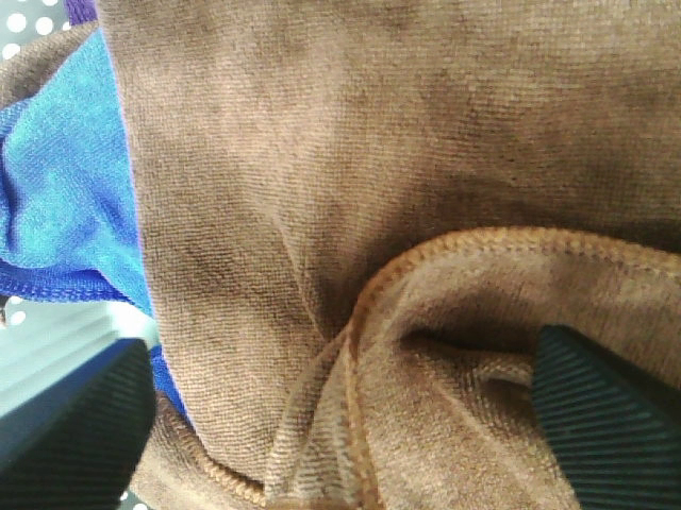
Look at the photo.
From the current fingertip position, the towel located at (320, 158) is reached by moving 0.004 m to the left, 0.041 m up and 0.037 m forward.
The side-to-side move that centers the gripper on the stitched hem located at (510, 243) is 0.040 m to the right.
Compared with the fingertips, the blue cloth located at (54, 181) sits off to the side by 0.094 m to the left.
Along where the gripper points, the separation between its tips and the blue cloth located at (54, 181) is 0.071 m.
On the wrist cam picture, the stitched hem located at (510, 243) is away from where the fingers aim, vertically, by 0.026 m up.
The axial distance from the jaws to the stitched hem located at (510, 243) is 0.011 m.
